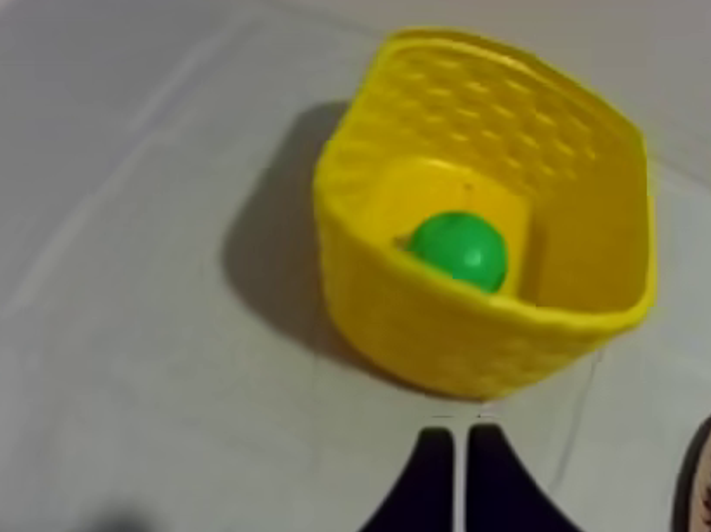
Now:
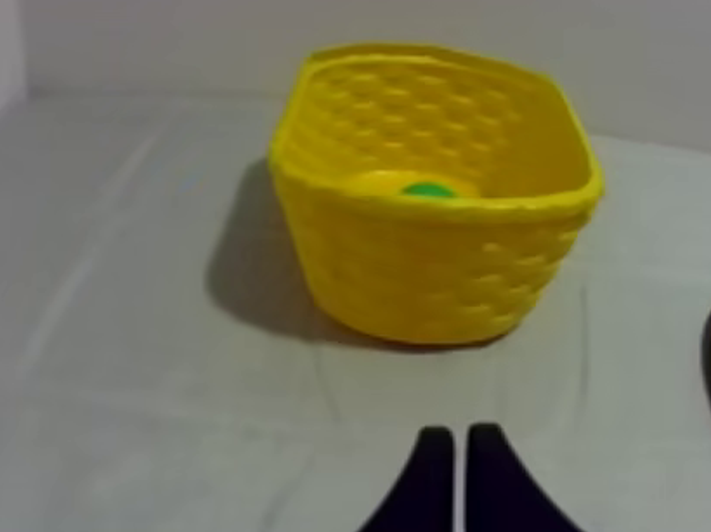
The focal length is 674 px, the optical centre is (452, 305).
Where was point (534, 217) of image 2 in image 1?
[573, 333]
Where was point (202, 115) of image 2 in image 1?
[270, 27]
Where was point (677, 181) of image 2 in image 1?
out of view
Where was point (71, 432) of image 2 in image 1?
[51, 394]
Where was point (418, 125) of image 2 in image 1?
[489, 127]
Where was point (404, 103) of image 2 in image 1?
[483, 102]
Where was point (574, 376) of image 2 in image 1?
[556, 459]
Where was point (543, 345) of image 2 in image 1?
[537, 415]
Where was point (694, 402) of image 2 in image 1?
[658, 516]
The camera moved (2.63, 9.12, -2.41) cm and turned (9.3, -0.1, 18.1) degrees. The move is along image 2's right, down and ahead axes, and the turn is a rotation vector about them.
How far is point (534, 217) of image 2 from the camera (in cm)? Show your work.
Same point in image 1: (573, 333)
Lens distortion: small
Corrected for the turn = (573, 333) rotated by (-9.3, 0.1, -18.1) degrees = (596, 402)
Disparity in y = 402 - 217 = 185 px
Pixels from centre = 402 - 305 = 97 px
Depth = (focal length * move down - pixels from centre * move ahead) / disparity = (674 * 9.12 - 97 * (-2.41)) / 185 = (6146.88 - (-233.77)) / 185 = 6380.65 / 185 = 34.5 cm
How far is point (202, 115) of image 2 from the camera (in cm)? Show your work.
Same point in image 1: (270, 27)
Lens distortion: too large to triangulate
Depth: about 61.3 cm
